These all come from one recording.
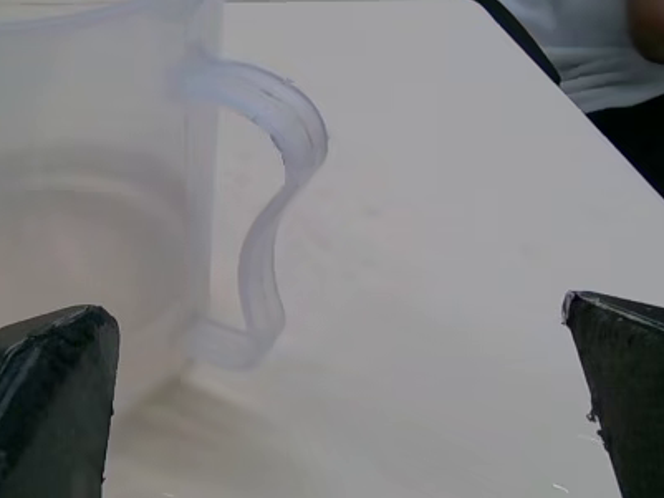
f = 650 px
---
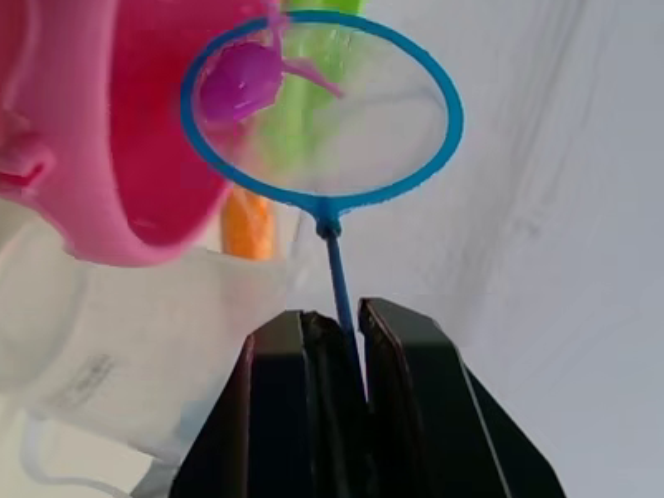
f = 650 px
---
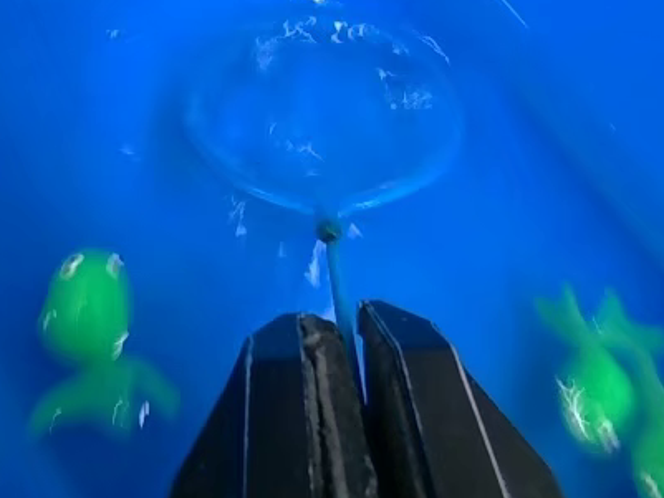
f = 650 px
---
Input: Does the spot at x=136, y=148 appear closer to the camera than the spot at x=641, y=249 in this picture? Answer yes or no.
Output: Yes.
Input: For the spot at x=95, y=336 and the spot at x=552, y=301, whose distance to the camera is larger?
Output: spot at x=552, y=301
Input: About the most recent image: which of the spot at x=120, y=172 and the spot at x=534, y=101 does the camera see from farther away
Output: spot at x=534, y=101
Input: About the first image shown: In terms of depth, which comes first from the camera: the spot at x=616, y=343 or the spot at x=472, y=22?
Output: spot at x=616, y=343
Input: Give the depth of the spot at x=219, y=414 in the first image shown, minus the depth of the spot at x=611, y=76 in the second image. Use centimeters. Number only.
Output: -49.7
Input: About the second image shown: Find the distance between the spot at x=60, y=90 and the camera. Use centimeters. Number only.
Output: 10.5
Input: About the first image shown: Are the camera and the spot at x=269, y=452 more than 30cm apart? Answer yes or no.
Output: No.
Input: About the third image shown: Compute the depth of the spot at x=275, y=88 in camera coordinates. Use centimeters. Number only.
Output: 16.0
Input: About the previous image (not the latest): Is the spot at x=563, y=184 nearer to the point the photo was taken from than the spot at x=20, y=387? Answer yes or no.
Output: No.
